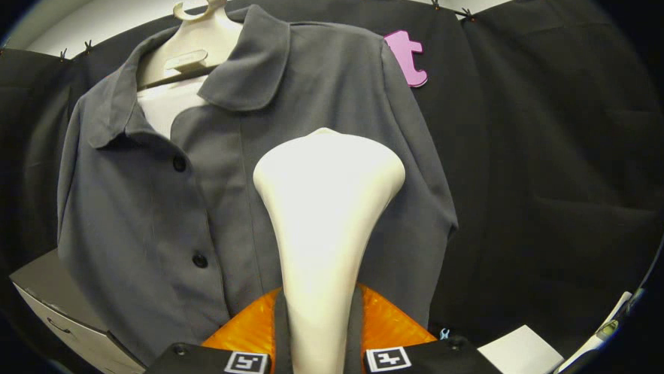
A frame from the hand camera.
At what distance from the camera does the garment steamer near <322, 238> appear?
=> approximately 0.123 m
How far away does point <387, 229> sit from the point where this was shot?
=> approximately 0.194 m
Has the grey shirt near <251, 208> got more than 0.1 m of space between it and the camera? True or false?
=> true
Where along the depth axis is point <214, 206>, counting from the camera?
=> approximately 0.183 m
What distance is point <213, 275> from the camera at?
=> approximately 0.179 m
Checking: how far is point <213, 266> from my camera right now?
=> approximately 0.180 m
